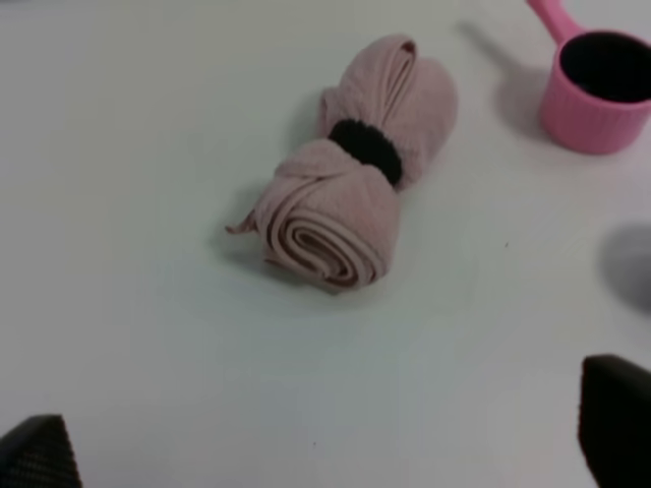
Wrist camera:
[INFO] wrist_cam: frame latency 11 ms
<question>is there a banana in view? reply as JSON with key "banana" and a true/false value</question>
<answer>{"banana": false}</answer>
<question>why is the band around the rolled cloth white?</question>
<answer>It isn't white, the band around the rolled cloth is black.</answer>
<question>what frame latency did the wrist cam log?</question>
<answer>11 ms</answer>
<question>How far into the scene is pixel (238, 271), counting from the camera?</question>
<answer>Around 45 cm</answer>
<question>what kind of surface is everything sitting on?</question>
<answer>A plain, smooth white surface.</answer>
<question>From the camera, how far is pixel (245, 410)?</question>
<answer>Around 39 cm</answer>
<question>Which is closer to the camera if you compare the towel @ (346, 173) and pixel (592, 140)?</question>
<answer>The towel @ (346, 173)</answer>
